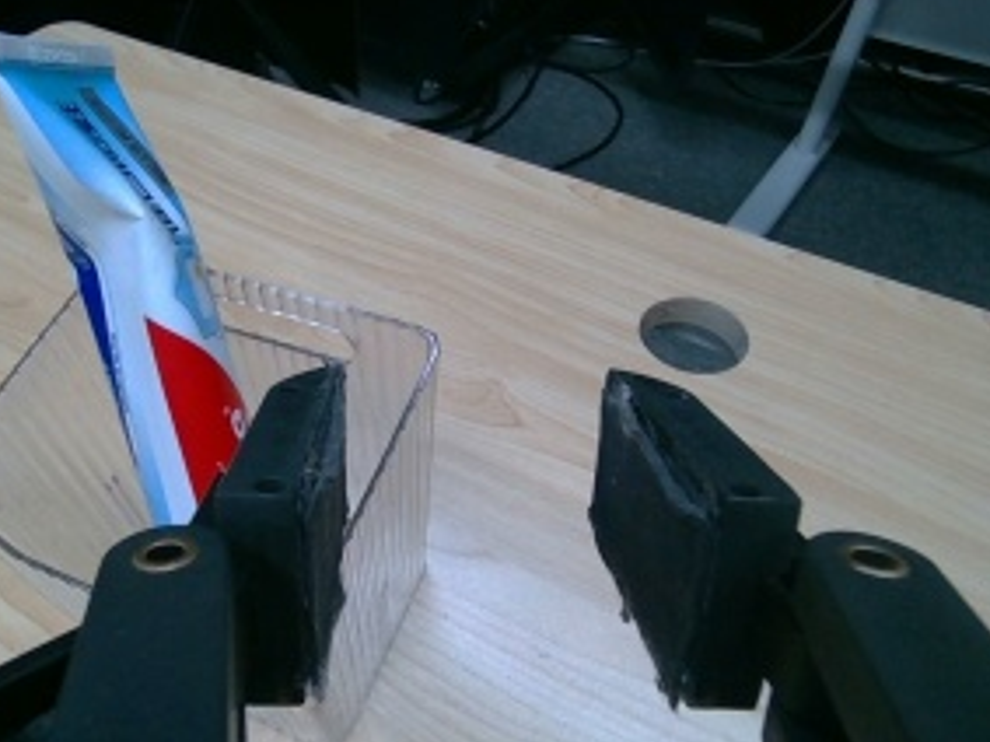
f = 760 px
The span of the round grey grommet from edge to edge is 0.05 metres.
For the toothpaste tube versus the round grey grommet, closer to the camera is the toothpaste tube.
